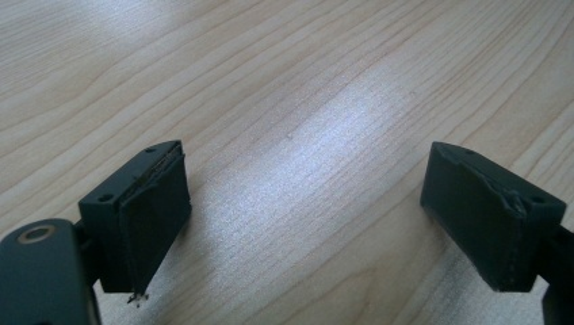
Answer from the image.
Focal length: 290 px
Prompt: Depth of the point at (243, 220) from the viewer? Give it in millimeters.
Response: 100 mm.

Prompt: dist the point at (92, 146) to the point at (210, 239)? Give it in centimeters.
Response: 5.9 cm.

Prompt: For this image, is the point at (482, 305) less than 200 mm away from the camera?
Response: Yes.

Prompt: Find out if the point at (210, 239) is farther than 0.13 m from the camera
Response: No.

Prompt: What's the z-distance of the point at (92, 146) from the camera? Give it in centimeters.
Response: 11.0 cm.

